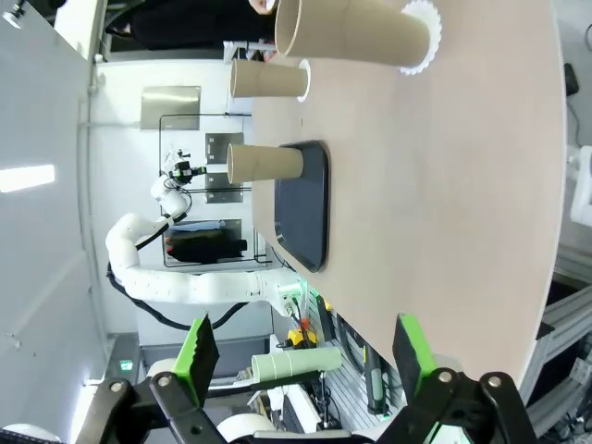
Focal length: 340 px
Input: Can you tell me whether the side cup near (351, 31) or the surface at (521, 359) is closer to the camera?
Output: Between the surface at (521, 359) and the side cup near (351, 31), the nearer to the camera turns out to be the surface at (521, 359).
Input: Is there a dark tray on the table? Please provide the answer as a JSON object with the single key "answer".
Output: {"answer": "yes"}
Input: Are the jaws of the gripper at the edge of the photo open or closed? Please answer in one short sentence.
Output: The jaws of the gripper are open.
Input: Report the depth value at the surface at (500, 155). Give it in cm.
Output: The picture puts the surface at (500, 155) at a depth of 25.2 centimeters.
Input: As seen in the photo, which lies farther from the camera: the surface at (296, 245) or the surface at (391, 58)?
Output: Between the surface at (296, 245) and the surface at (391, 58), the more distant from the lens is the surface at (296, 245).
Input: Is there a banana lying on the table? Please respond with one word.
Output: No
